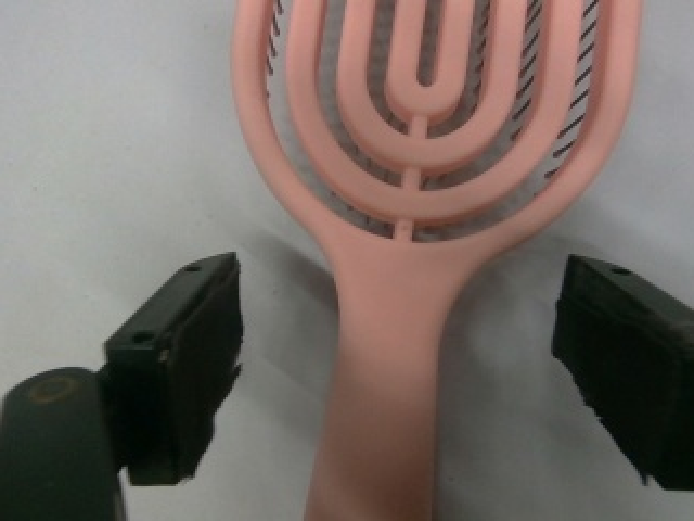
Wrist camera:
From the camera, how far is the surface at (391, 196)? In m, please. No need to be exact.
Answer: 0.09
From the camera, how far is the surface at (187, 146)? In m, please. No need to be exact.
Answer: 0.12
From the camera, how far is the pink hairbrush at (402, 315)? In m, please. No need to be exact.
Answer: 0.09
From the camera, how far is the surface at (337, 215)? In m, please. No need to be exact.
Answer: 0.09
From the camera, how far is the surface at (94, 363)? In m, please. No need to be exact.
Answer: 0.12
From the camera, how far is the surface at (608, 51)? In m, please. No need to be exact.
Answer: 0.08
